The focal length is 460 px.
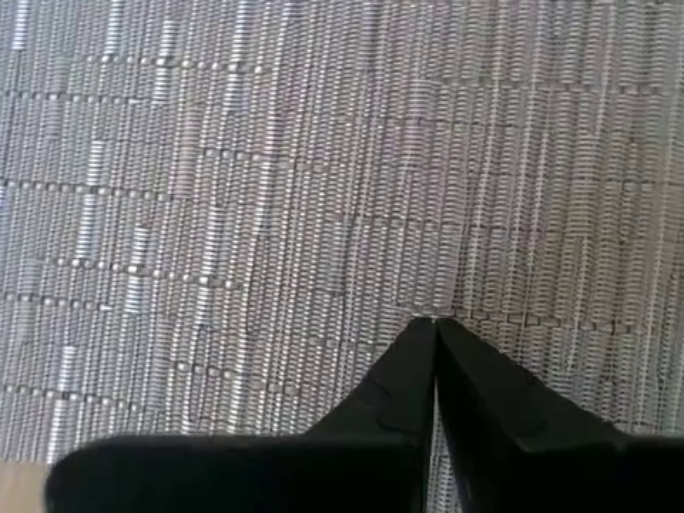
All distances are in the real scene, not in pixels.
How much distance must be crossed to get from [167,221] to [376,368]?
7.7cm

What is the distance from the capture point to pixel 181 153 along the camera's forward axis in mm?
128

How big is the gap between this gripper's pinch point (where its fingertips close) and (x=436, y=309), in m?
0.008

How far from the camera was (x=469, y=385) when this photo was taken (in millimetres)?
73

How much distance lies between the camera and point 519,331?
0.106 m

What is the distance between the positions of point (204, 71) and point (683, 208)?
0.124 meters

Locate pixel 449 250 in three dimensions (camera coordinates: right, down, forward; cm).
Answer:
(2.6, -0.2, 11.0)

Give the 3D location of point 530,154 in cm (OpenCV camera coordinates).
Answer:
(4.5, -2.4, 10.6)

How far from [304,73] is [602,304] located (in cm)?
9.3

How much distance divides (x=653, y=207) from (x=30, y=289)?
0.162m

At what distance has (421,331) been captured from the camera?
95 millimetres

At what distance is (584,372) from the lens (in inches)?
4.02

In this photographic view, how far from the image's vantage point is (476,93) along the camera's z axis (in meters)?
0.110

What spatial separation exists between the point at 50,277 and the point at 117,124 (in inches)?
1.78

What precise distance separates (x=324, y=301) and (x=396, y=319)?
0.019 m

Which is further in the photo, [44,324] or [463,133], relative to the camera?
[44,324]

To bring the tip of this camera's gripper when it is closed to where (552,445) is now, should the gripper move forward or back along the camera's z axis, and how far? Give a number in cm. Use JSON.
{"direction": "back", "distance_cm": 5.7}

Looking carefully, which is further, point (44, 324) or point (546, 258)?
point (44, 324)

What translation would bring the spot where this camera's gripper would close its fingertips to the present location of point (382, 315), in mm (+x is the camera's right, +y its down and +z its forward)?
(-11, -5, 6)

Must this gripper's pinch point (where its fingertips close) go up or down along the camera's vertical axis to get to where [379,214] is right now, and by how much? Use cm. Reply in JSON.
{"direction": "up", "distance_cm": 3.1}

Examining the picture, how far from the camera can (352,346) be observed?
0.115 meters

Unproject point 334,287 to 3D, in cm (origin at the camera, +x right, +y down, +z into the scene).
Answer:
(-0.2, 0.8, 11.6)

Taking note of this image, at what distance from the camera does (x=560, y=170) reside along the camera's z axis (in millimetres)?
104

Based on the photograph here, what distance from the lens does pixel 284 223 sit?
4.75 inches
